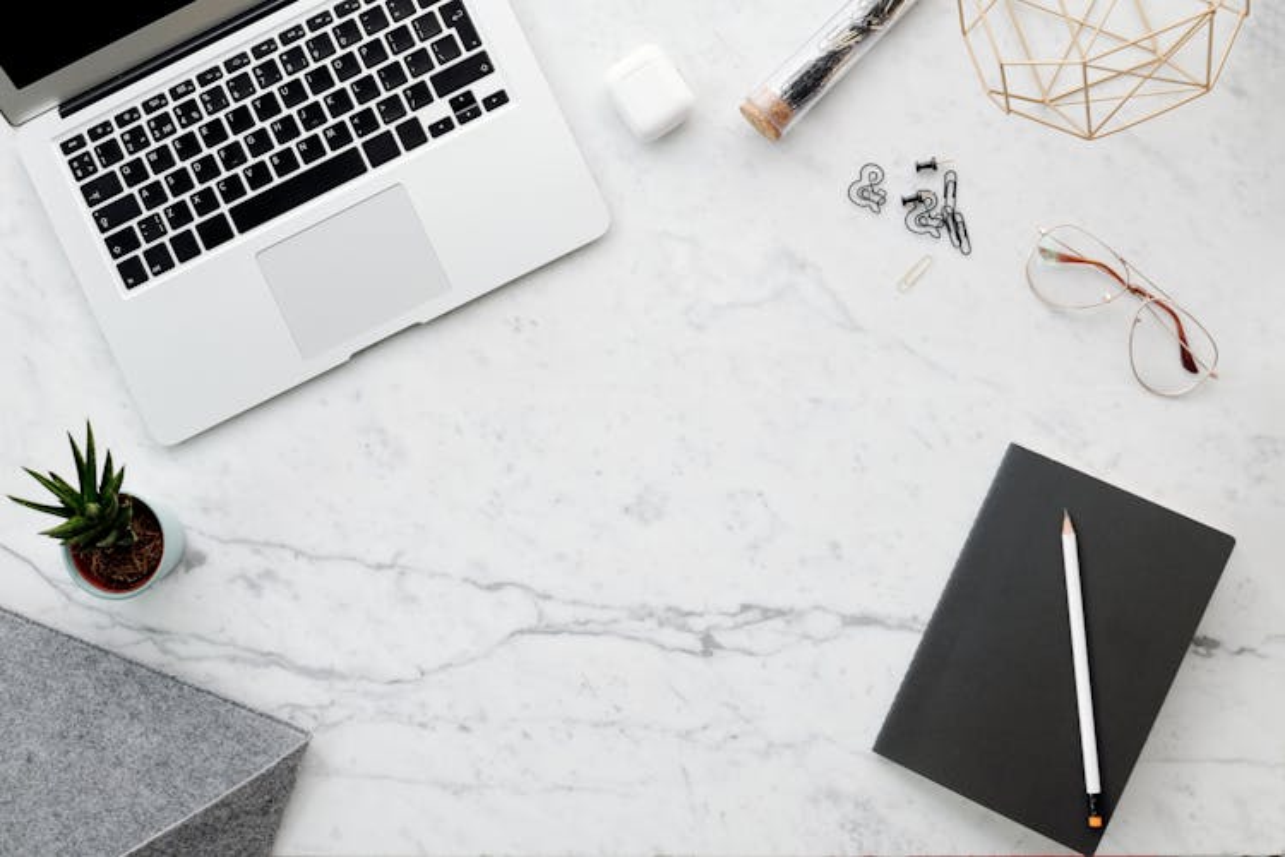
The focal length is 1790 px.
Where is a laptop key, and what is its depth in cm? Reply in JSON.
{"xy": [297, 189], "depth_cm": 110.9}
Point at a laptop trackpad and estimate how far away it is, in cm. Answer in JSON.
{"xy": [353, 271], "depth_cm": 111.7}
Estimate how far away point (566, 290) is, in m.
1.138
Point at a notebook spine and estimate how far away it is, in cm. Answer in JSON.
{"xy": [950, 588], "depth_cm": 112.5}
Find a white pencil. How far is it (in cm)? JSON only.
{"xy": [1080, 671], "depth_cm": 110.9}
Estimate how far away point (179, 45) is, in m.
1.109
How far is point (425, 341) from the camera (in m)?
1.141
